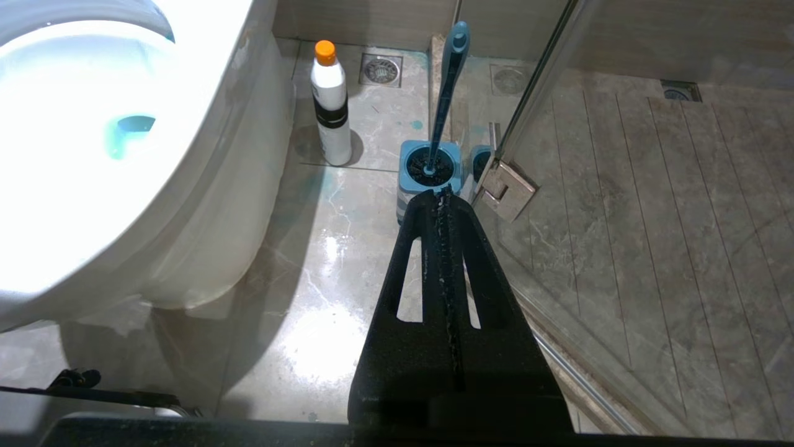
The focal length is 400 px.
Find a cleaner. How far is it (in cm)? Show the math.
Location: (329, 89)
Opposite edges: (314, 104), (346, 101)
Span in the image = sqrt((346 - 314)^2 + (104 - 101)^2) = 32 px
Real span: about 5.6 cm
Distance from the camera = focal length * real span / span in the image = 400 * 5.6 / 32 = 70.0 cm
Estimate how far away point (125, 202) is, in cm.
34.5
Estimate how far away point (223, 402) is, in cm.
65.2
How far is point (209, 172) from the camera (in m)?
0.45
